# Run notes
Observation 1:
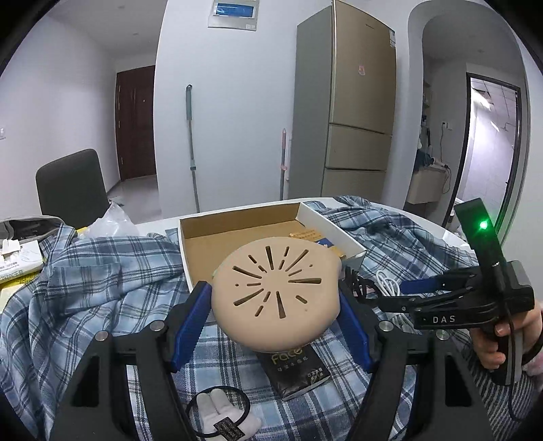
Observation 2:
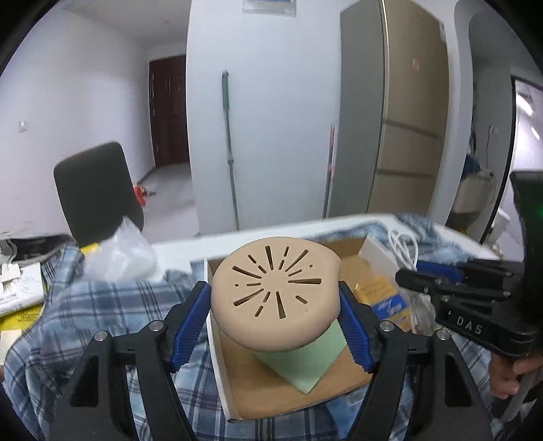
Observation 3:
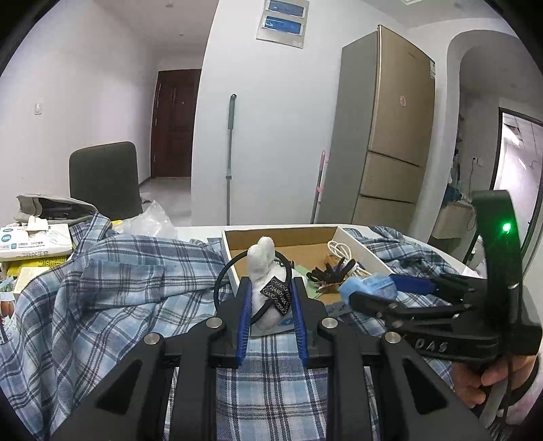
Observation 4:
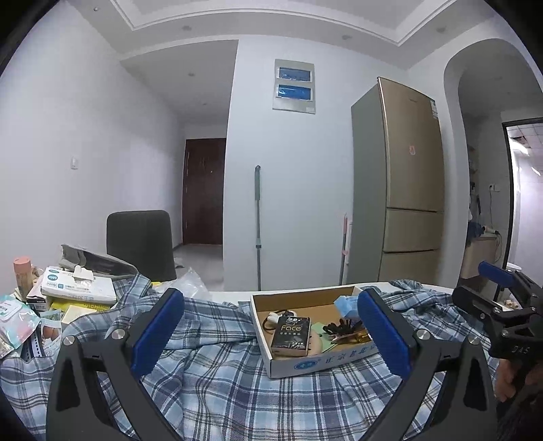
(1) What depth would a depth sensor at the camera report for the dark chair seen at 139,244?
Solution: That's 87.2 cm.
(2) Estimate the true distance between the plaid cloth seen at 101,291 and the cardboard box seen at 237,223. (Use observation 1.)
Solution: They're about 25.7 cm apart.
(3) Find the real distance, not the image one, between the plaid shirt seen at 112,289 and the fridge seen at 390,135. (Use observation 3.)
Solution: Approximately 126.3 cm.
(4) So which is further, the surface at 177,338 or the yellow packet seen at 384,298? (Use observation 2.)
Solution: Farther: the yellow packet seen at 384,298
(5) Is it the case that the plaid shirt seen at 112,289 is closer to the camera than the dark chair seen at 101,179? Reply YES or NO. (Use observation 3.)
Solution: YES
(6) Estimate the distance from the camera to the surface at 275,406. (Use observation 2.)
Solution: 13.4 cm.
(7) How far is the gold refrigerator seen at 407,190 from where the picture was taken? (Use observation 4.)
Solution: I'd say 100.0 cm.
